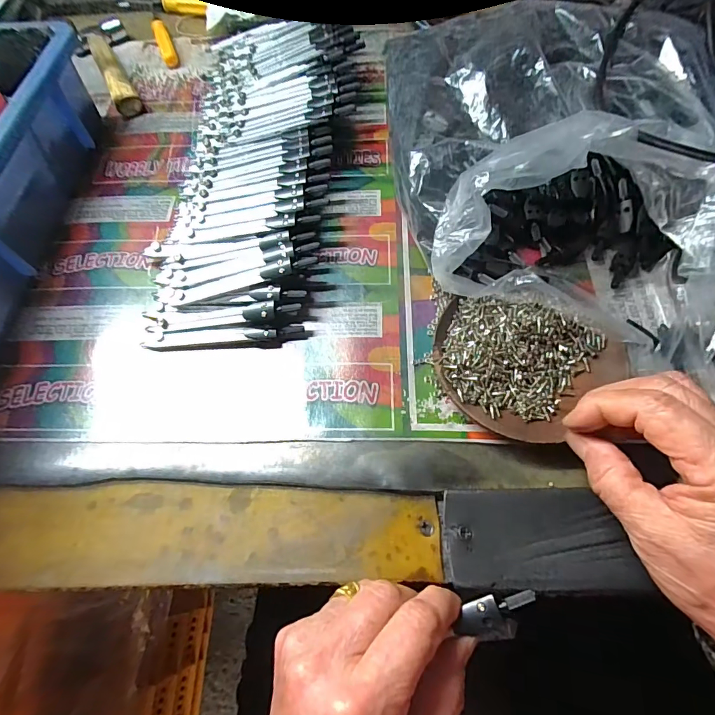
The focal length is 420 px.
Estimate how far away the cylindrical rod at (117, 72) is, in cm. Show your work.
Edges: (91, 33), (135, 117)
Real size ≈ 9.8 cm
Size in the image = √((135 - 91)² + (117 - 33)²) = 95 px
Depth = focal length · real size / size in the image = 420 · 9.8 / 95 = 43.3 cm
